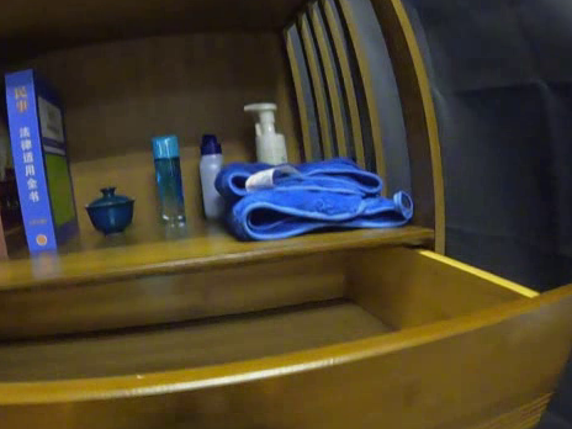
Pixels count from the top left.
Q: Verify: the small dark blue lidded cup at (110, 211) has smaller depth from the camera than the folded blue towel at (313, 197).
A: Nope.
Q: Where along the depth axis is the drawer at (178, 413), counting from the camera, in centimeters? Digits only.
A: 14.3
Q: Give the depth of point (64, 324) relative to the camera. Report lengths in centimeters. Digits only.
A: 38.8
